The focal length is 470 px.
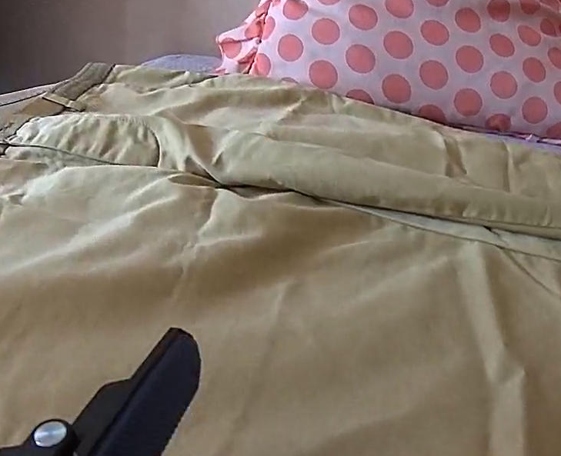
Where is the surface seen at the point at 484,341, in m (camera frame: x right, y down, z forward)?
(0.084, 0.049, 0.182)

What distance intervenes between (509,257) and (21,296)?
24.2 cm

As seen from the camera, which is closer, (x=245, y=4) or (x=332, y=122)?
(x=332, y=122)

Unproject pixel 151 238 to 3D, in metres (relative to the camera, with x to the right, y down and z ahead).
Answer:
(-0.062, 0.005, 0.220)

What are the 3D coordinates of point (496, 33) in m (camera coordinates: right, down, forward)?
(0.206, -0.194, 0.402)

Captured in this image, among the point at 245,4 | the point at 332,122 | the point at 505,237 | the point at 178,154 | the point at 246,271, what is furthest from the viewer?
the point at 245,4

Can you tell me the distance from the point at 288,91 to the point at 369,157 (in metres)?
0.12

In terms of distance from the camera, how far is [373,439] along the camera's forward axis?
0.472ft

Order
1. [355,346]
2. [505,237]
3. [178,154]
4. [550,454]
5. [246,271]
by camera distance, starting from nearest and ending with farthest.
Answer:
1. [550,454]
2. [355,346]
3. [246,271]
4. [505,237]
5. [178,154]

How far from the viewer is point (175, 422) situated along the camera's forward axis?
100mm

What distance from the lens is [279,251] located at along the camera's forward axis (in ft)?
0.74

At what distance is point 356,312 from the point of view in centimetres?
19.8

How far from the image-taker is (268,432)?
0.478ft

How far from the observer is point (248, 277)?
211 millimetres

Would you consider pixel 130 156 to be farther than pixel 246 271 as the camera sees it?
Yes

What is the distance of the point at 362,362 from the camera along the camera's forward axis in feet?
0.57

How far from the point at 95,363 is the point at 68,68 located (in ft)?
2.37

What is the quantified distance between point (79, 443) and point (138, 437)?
0.01 m

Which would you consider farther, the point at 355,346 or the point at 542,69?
the point at 542,69

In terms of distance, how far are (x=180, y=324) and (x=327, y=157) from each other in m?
0.14

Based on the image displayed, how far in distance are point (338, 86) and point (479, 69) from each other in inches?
5.31

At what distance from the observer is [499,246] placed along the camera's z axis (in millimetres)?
243

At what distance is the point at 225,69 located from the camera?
0.48 m
